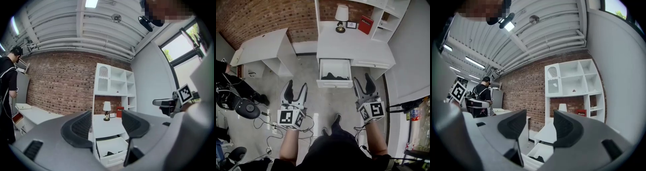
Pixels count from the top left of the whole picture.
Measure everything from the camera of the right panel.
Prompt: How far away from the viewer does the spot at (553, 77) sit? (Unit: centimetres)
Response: The depth is 91.1 cm.

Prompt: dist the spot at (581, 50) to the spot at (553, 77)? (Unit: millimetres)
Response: Close to 1372 mm.

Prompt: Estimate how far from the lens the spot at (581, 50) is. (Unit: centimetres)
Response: That's 110.7 cm.

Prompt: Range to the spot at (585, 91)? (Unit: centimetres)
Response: It's roughly 65.9 cm from the lens.

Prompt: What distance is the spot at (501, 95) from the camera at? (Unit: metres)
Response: About 1.973 m.

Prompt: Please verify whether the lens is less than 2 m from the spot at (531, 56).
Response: yes

